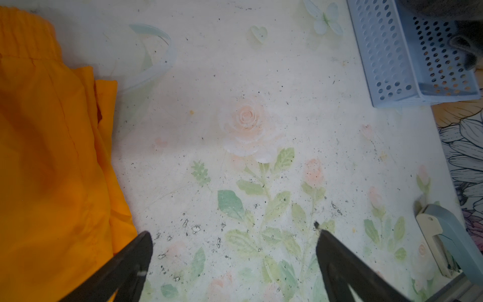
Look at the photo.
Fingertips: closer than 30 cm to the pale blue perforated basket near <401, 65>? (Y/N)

N

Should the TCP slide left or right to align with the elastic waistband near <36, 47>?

Left

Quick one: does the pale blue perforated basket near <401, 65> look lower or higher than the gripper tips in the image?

Higher

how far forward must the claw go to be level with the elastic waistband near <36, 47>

0.130 m

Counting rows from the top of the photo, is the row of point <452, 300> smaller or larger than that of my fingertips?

Larger

